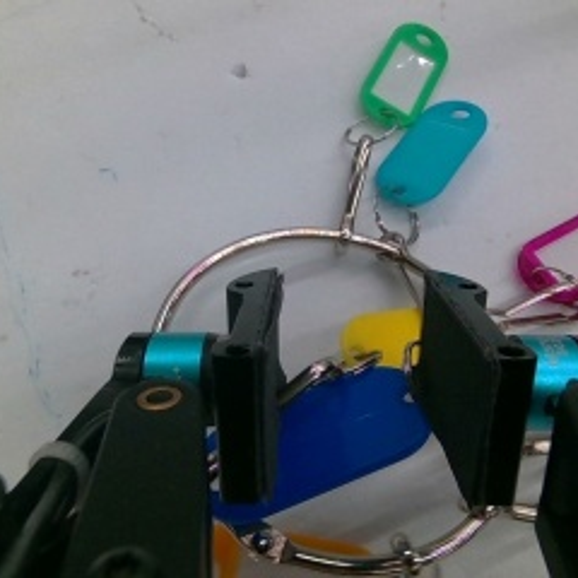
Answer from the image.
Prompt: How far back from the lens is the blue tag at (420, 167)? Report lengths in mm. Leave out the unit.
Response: 161

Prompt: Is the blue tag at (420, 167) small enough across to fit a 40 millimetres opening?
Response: Yes

